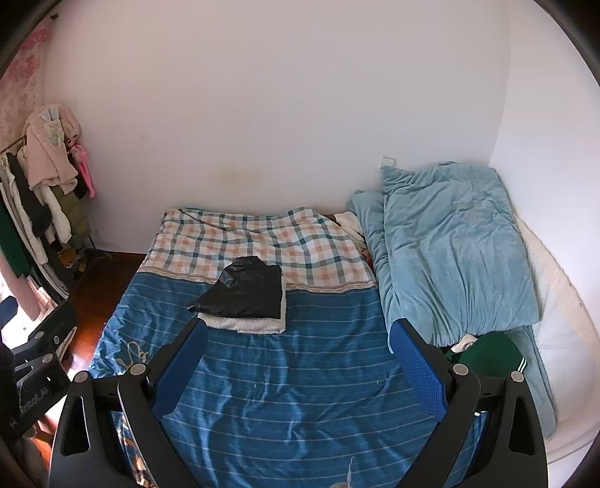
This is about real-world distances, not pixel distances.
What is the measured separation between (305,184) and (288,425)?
4.178 ft

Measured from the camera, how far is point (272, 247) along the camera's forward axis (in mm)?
1205

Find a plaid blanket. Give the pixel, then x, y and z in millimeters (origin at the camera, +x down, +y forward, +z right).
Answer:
(255, 240), at (-76, 1208, -248)

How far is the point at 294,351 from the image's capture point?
799mm

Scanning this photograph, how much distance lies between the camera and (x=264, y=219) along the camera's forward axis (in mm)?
1360

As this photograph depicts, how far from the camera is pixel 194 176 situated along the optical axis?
125.8 centimetres

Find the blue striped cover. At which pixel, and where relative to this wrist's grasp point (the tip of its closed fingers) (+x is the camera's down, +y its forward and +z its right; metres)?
[300,375], offset (0.383, 0.602, -0.008)

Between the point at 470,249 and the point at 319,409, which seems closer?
the point at 319,409

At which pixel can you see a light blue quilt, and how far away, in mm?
[450, 248], 1081 mm

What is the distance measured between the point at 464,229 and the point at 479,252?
17.4 centimetres

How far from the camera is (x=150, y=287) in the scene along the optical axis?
2.859ft

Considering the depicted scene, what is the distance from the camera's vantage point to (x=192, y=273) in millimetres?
980

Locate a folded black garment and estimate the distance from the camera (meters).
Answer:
(246, 291), 0.830 meters

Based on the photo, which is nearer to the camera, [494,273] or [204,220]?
[494,273]

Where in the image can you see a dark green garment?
[488,355]

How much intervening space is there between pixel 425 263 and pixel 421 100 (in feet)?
3.21

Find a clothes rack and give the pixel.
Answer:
[41, 195]

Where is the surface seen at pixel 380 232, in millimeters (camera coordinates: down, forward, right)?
(-135, 1355, 473)

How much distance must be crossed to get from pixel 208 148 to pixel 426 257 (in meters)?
1.35

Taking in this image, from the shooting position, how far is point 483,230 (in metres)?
1.05

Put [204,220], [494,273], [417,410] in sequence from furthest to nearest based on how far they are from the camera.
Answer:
[204,220] > [494,273] > [417,410]

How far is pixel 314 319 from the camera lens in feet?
3.06

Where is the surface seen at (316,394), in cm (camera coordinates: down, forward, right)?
(47.3, 68.7, 4.6)
